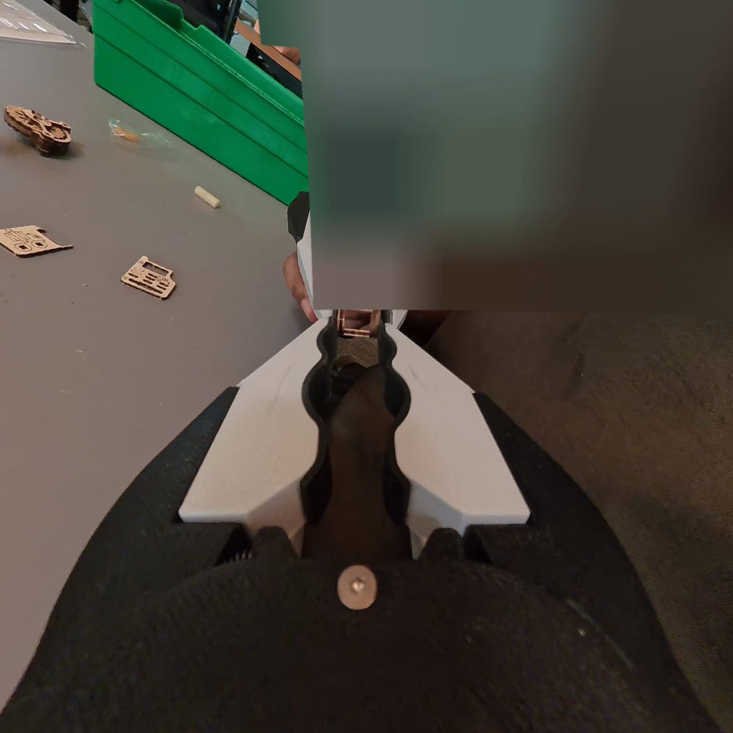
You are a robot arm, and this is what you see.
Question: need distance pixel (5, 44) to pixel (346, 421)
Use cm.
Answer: They're about 53 centimeters apart.

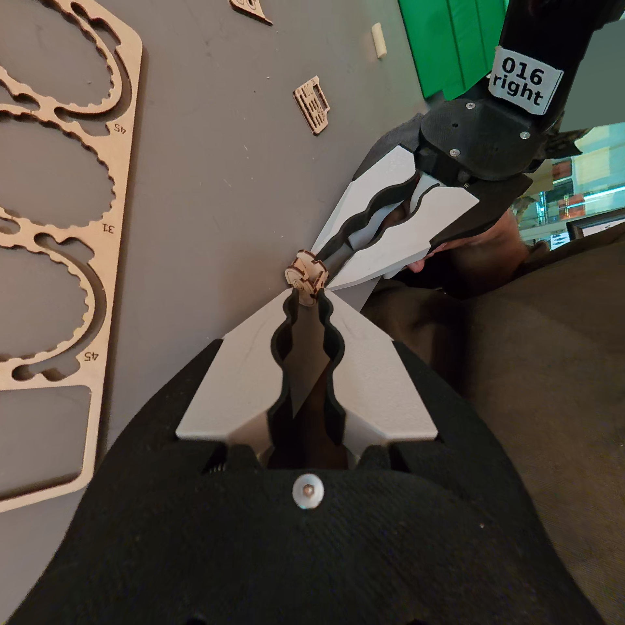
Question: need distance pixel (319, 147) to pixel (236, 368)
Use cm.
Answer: They're about 18 centimeters apart.

